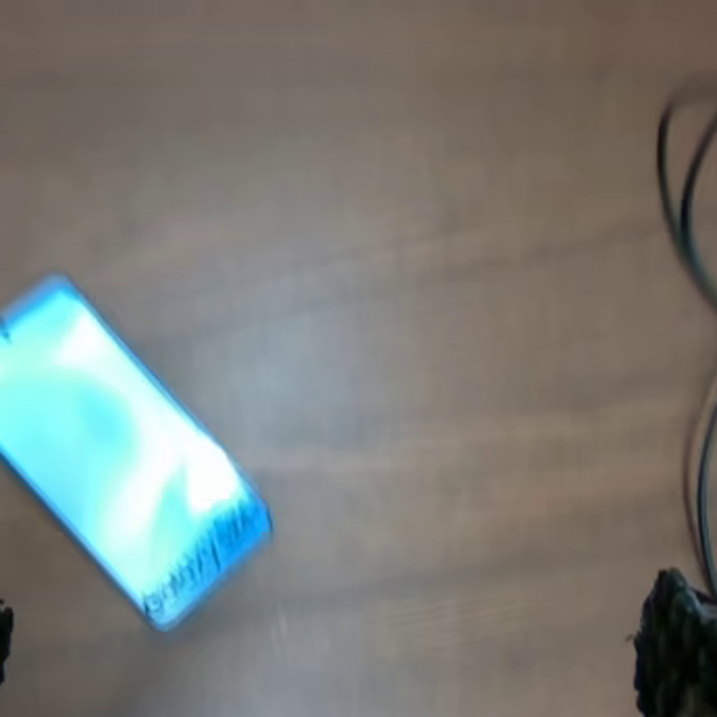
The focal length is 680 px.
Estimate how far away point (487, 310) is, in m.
0.384
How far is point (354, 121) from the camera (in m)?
0.381
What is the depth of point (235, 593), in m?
0.331
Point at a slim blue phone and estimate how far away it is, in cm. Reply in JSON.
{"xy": [117, 458], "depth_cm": 31.9}
